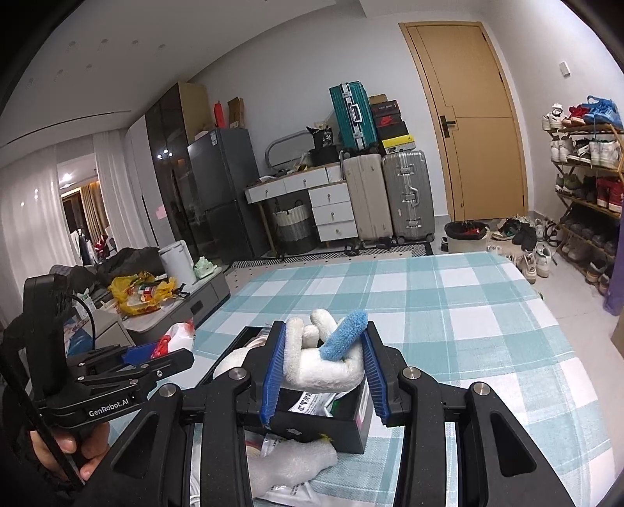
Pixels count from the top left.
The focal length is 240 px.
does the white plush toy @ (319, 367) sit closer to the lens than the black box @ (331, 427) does yes
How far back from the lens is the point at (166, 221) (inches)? 107.2 in
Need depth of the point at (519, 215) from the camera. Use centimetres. 180.0 cm
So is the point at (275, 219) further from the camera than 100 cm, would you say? yes
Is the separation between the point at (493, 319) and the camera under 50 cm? yes
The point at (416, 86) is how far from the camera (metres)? 1.611 m
